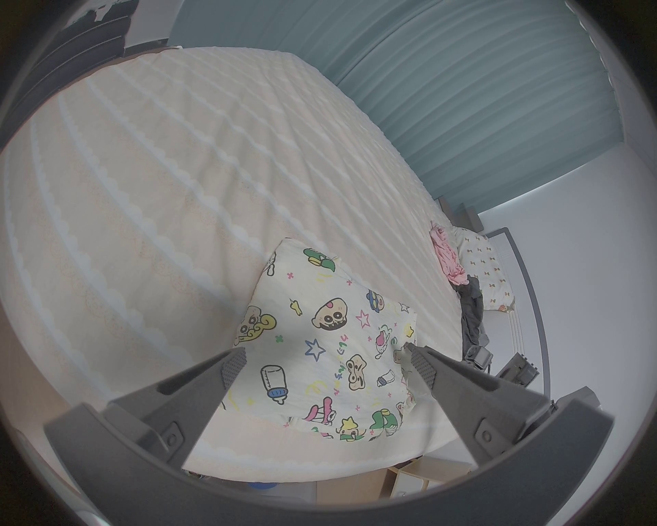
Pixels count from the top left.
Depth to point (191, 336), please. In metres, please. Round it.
Around 0.14 m.

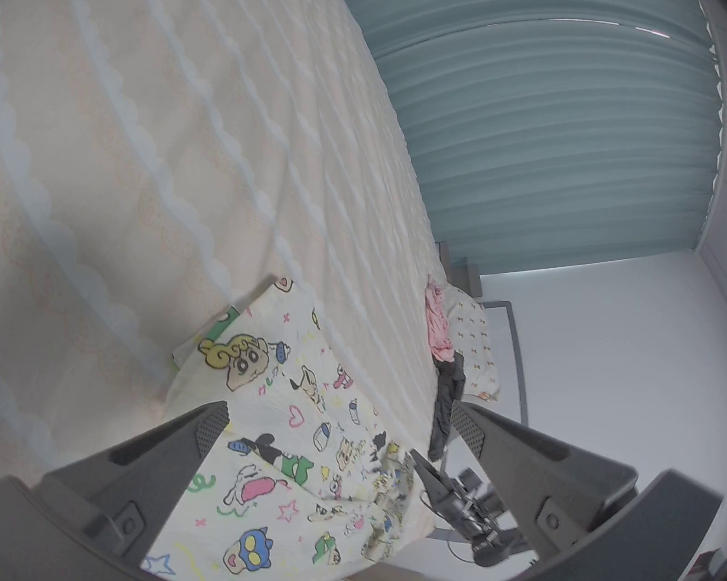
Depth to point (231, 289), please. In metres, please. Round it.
Around 0.17 m.

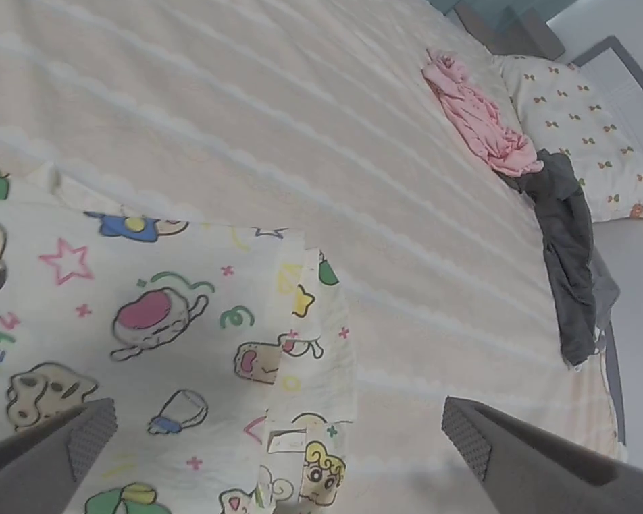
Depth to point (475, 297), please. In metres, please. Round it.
Around 0.46 m.

